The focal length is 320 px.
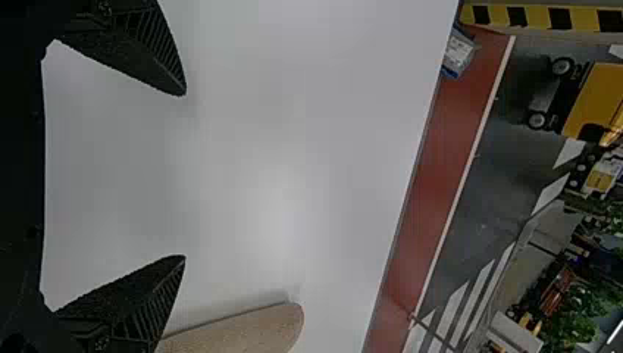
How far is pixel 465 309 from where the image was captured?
484.1cm

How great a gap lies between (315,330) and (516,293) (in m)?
8.844

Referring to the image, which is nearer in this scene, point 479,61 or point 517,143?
point 479,61

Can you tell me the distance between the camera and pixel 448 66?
1.791m

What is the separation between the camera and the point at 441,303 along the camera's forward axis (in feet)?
12.835

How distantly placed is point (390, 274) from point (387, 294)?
0.862 feet

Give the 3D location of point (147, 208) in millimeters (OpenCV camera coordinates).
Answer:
(-126, 25, 244)

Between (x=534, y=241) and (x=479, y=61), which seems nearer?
(x=479, y=61)

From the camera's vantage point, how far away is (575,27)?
4.901 feet

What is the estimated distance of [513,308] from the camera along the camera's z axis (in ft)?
25.863

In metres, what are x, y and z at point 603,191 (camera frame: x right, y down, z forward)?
(6.277, 0.360, 6.784)

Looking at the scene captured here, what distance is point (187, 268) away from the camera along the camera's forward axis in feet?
0.949

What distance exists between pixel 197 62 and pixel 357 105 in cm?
18.4

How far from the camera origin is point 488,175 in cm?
328.8

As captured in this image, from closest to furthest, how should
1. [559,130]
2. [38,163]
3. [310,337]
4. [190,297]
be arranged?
[38,163] < [190,297] < [310,337] < [559,130]

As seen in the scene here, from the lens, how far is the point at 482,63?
2277 millimetres

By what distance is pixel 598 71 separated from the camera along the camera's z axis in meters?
2.923

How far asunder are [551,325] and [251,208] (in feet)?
35.409

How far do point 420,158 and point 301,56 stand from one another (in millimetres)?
2076

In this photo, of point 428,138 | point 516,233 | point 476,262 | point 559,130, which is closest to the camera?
point 428,138

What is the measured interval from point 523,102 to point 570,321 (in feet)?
27.229

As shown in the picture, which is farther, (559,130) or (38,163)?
(559,130)

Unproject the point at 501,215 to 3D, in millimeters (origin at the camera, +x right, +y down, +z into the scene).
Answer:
(2535, 537, 4213)
